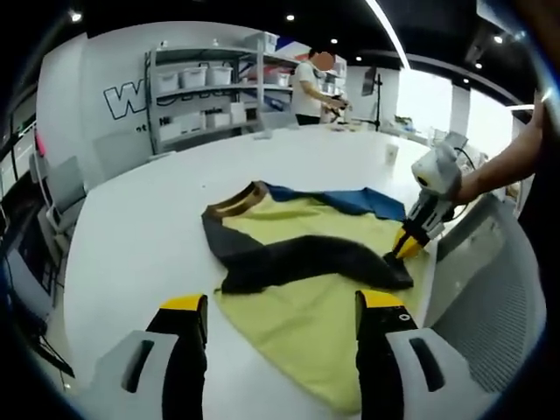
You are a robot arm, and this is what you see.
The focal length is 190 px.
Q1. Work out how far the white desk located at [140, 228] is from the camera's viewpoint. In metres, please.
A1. 0.338 m.

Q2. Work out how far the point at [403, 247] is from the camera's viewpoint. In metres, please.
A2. 0.256 m.

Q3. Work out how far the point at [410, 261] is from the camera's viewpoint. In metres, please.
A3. 0.264 m.

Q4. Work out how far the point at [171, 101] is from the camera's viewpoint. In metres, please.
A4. 1.924 m.

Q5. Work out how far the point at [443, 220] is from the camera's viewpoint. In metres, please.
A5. 0.210 m.

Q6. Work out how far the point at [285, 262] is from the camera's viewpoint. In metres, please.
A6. 0.256 m.

